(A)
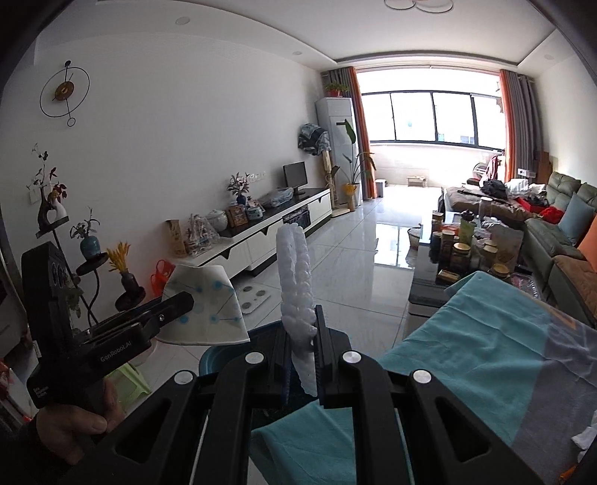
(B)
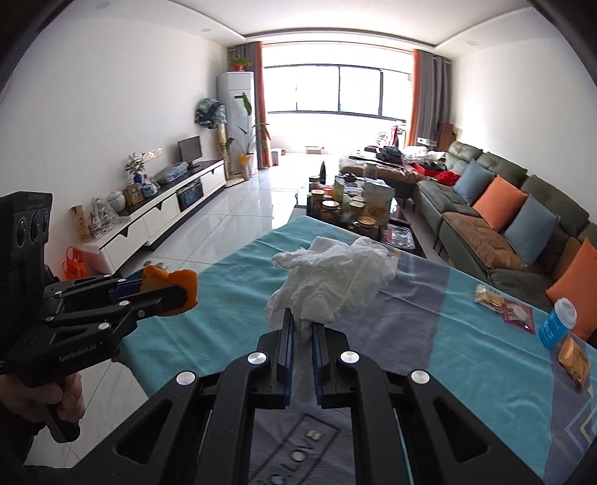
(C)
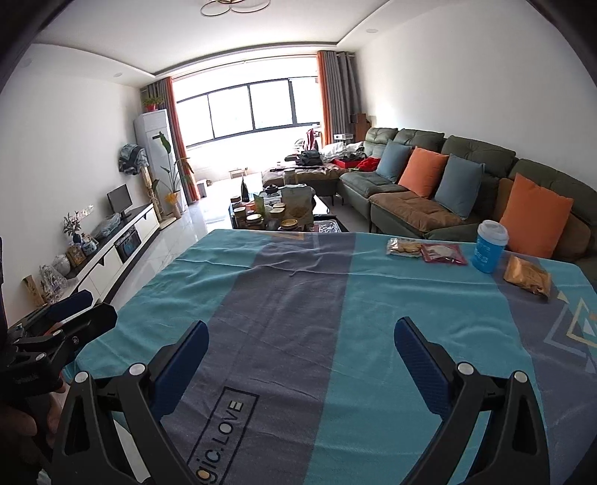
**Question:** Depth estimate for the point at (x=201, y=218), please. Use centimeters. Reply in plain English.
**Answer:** About 294.0 cm from the camera.

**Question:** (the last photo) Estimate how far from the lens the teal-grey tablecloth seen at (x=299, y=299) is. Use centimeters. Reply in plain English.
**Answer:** Roughly 30.7 cm.

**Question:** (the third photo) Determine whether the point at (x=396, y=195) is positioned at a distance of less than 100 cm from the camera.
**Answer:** no

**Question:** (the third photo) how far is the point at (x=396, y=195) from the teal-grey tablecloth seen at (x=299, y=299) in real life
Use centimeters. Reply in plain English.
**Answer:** It comes to 161.8 cm.

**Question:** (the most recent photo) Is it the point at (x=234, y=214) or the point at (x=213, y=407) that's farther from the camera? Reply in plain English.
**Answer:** The point at (x=234, y=214) is farther.

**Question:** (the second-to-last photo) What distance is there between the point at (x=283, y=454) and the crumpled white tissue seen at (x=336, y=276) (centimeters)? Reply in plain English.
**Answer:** My estimate is 18.0 cm.

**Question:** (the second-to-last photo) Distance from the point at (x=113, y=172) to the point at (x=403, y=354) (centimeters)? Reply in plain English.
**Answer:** Straight line: 233.8 cm.

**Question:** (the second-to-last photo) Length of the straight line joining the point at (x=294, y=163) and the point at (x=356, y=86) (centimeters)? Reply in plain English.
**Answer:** About 235.8 cm, straight-line.

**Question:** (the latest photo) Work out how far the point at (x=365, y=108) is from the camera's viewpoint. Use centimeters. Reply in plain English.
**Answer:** 311.3 cm from the camera.

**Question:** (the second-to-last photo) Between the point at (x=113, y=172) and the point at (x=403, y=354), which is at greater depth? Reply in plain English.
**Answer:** the point at (x=113, y=172)

